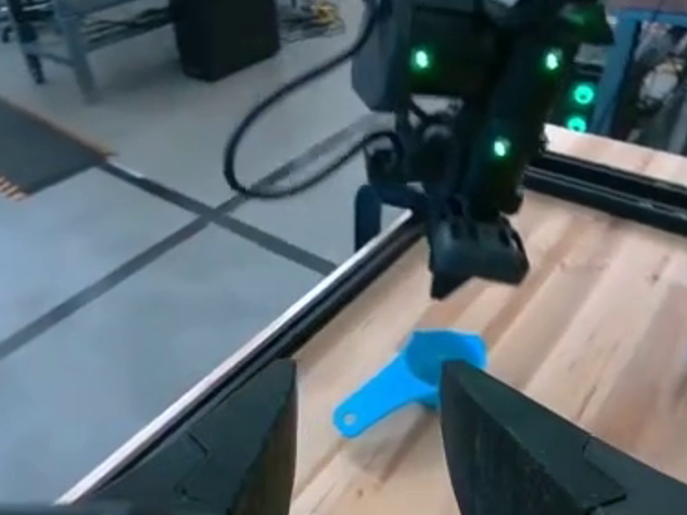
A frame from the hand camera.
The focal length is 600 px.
<question>distance from camera to pixel (466, 380), in inches? Roughly is fine.</question>
<answer>4 inches.</answer>
<question>How far away from the viewer does pixel (425, 50) sit, in inches? Roughly is fine.</question>
<answer>13 inches.</answer>
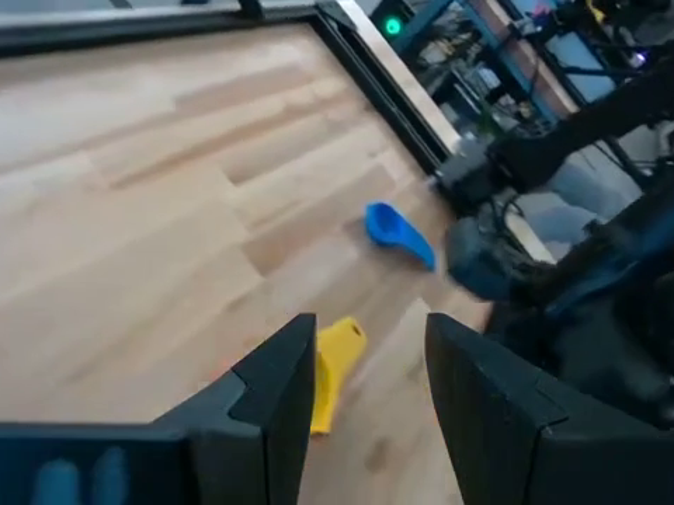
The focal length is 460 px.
<question>distance from camera to pixel (240, 340), in inches? Roughly is fine.</question>
<answer>15 inches.</answer>
<question>How far away from the viewer does pixel (68, 97) sit, in inches? Roughly is fine.</question>
<answer>16 inches.</answer>
